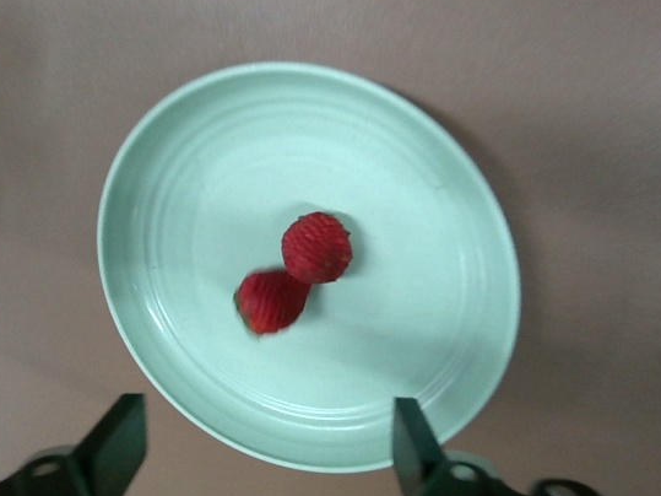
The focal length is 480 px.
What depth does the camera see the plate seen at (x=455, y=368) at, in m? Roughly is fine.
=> approx. 0.21 m
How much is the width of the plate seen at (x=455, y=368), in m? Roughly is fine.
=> approx. 0.20 m
